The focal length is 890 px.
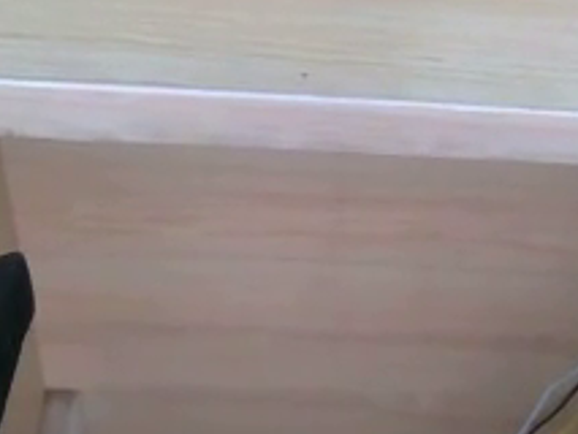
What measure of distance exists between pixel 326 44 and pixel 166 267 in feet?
2.235

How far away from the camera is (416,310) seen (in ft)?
3.257

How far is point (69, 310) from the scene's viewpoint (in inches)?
38.64

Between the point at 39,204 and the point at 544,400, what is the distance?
2.150 feet

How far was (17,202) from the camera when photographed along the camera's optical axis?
2.893ft

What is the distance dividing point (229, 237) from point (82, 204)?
0.149 meters

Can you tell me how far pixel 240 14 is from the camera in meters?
0.297

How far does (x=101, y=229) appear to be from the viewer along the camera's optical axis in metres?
0.908

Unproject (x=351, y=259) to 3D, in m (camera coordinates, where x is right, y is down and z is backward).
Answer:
(0.068, 0.049, -0.943)

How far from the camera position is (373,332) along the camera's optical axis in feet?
3.328

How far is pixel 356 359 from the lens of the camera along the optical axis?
3.430 feet

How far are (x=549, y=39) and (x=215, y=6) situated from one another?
11.0 centimetres

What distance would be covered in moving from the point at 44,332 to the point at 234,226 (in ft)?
0.897

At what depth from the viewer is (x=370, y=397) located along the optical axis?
109.1 cm

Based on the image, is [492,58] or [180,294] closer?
[492,58]

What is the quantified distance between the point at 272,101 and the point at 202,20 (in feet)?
0.164

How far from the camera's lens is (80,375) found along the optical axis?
3.457 ft

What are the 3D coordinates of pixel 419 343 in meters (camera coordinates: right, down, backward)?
(0.154, 0.152, -1.030)

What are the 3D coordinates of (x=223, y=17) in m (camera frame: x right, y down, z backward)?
(-0.020, -0.062, -0.295)
